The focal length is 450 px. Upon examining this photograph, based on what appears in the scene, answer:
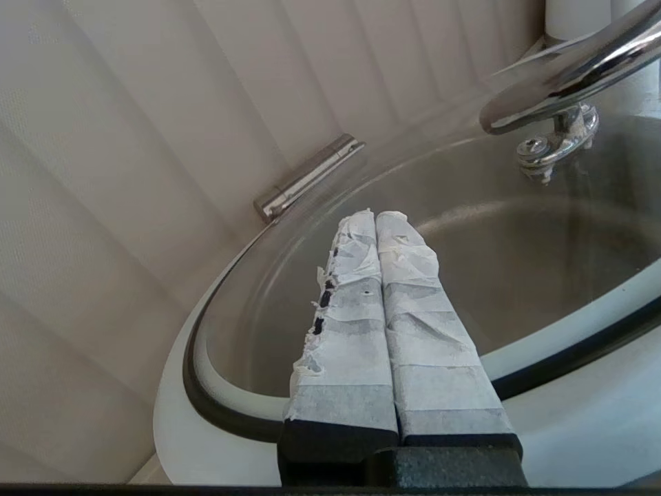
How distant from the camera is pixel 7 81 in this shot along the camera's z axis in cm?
26.1

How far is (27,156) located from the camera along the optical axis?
0.903ft

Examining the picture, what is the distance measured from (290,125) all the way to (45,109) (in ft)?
0.62

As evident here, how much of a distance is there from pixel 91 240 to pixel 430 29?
1.297 ft

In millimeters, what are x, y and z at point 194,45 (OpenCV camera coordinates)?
(-100, -148, 328)

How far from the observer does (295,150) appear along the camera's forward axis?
1.346 feet

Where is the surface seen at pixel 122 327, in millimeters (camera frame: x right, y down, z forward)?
(-159, 61, 341)

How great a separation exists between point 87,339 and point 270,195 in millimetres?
185

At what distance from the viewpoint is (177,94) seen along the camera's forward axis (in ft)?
1.08

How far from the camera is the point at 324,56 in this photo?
0.40m

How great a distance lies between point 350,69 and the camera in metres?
0.42

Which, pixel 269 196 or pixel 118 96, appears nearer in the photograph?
pixel 118 96

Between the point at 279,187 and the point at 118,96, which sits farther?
the point at 279,187

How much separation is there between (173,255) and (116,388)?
112 millimetres

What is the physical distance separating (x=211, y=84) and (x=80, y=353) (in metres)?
0.22

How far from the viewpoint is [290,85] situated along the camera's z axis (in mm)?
389

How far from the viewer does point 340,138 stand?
0.43 m

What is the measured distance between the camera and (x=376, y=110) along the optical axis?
45.7 cm

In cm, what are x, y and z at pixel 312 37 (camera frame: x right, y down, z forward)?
(-1.6, -18.5, 39.2)

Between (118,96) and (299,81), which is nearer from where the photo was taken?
(118,96)

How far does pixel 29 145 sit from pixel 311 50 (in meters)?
0.23
